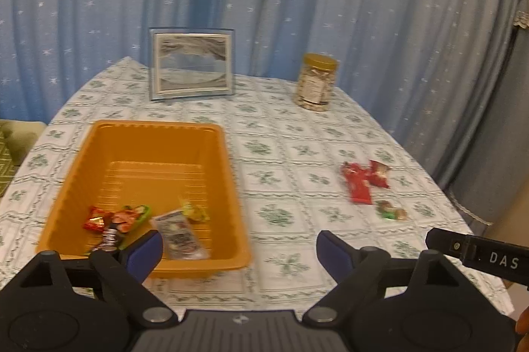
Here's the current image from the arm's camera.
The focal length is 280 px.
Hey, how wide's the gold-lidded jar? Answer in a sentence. My estimate is 95 mm.
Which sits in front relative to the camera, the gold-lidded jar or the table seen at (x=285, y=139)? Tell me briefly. Closer: the table
